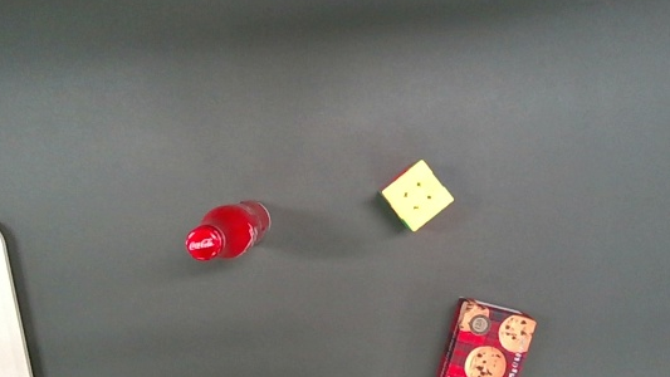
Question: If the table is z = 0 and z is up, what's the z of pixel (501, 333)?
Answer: It's 0.041 meters up.

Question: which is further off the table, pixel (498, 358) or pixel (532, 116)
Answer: Pixel (498, 358) is higher.

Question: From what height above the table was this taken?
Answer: The camera is at 0.577 meters.

